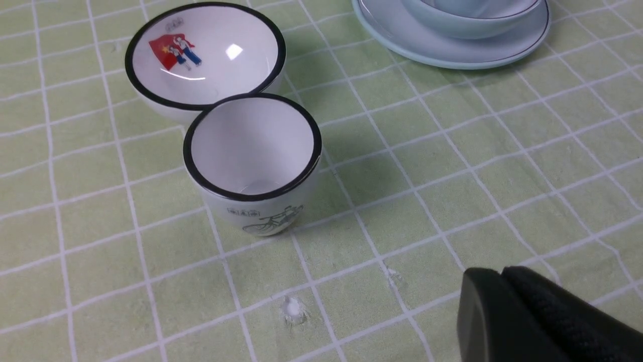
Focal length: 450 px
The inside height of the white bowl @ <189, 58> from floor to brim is 40 mm.
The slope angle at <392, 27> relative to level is 12 deg.
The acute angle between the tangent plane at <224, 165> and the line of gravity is 23 deg.
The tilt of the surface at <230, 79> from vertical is 74 deg.
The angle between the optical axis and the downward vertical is 33 deg.
